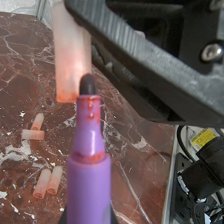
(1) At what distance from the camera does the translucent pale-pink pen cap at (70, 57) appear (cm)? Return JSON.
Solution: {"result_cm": 6.5}
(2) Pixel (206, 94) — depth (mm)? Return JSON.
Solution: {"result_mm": 73}
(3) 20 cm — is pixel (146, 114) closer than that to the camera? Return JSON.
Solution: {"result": true}
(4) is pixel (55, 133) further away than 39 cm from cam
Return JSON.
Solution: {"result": false}
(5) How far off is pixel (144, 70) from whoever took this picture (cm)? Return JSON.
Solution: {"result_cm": 7.1}
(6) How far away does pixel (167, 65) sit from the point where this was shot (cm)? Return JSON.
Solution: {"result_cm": 7.0}
